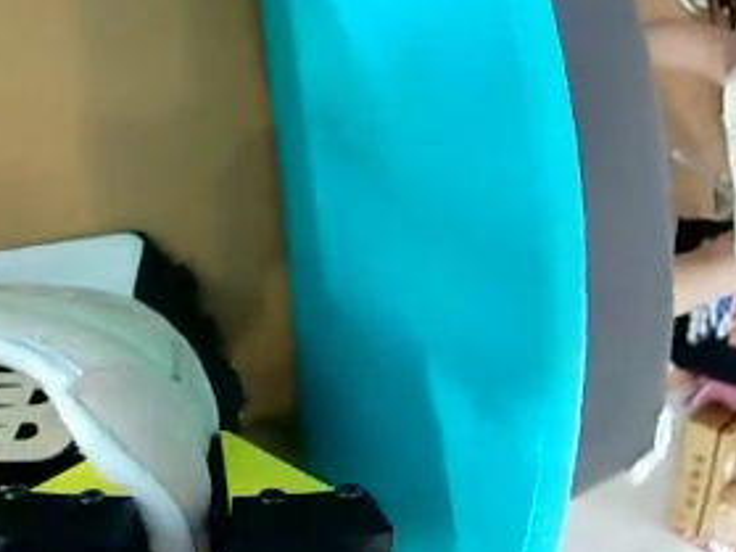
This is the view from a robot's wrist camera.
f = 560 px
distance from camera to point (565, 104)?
7.7 centimeters.
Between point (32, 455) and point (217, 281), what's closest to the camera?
Point (32, 455).
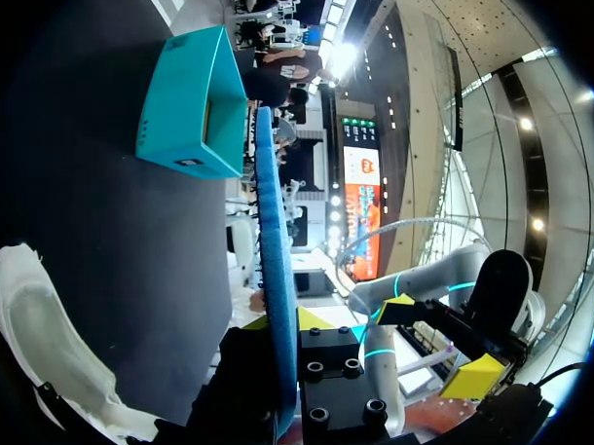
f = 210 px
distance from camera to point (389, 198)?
605.9 centimeters.
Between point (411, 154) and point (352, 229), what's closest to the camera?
Point (411, 154).
